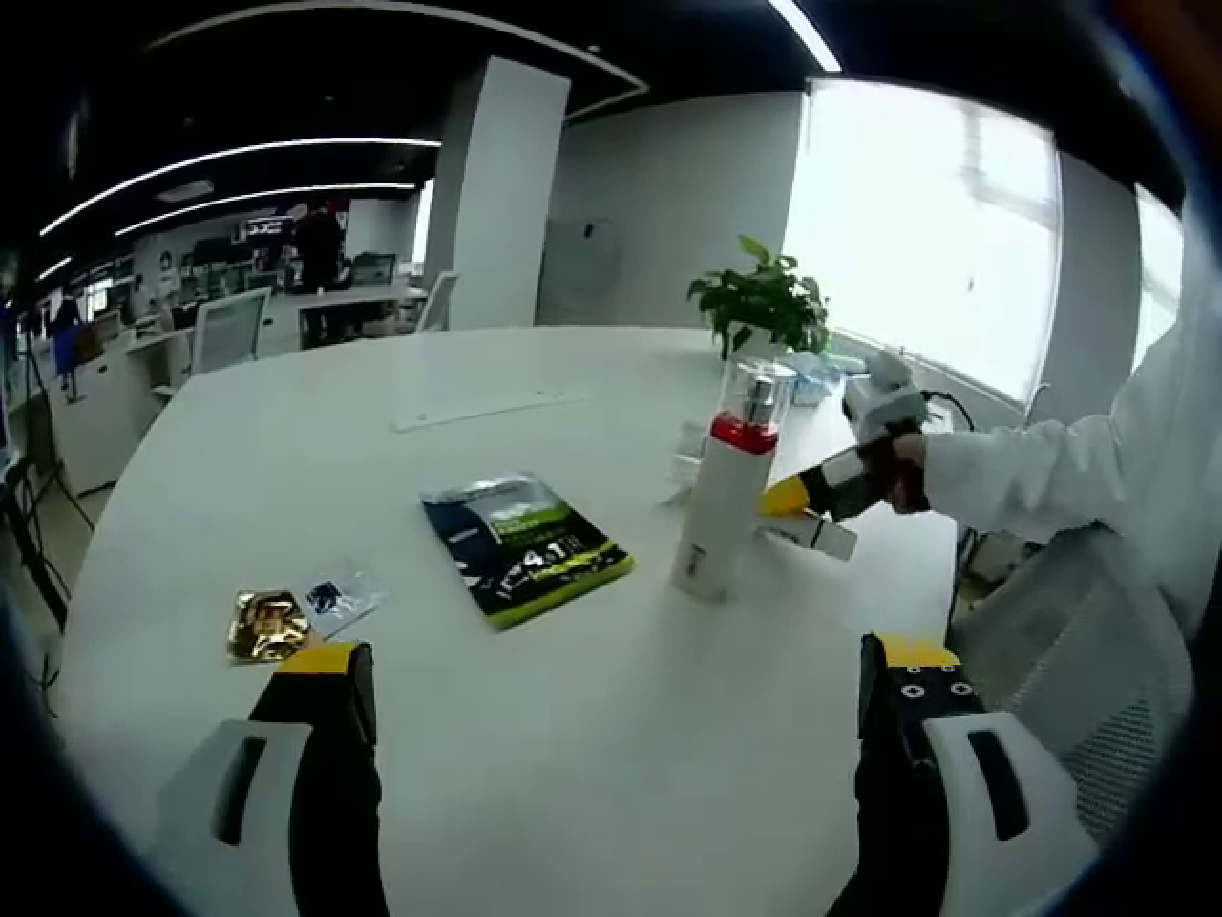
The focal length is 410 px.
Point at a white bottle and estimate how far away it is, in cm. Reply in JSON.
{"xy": [739, 449], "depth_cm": 22.8}
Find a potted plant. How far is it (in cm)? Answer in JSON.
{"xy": [766, 310], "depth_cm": 91.7}
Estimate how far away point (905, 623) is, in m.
0.259
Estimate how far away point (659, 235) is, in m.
2.870
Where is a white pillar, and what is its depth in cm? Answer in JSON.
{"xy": [520, 172], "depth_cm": 248.1}
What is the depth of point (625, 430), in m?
0.535
